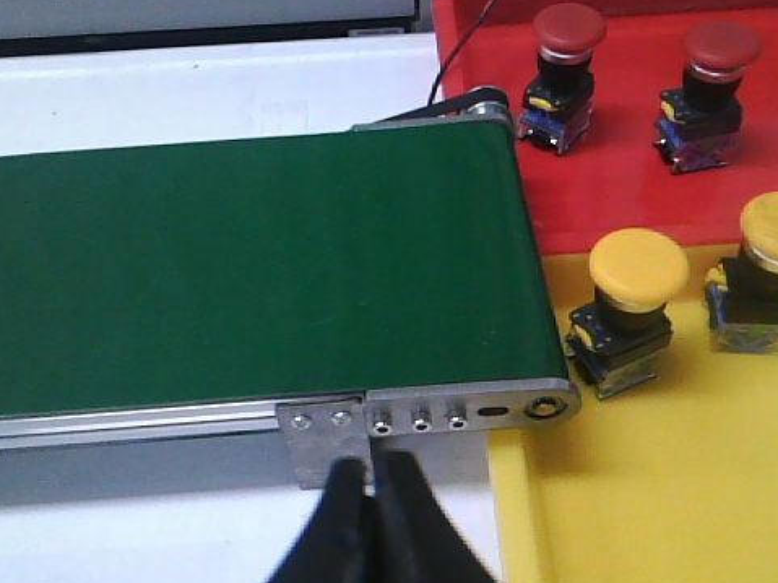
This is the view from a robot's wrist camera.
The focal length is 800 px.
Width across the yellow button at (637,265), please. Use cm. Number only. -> 3.6
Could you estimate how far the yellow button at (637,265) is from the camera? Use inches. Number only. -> 12.4
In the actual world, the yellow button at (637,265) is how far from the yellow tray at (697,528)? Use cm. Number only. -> 11.0
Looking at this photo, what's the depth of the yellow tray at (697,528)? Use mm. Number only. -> 326
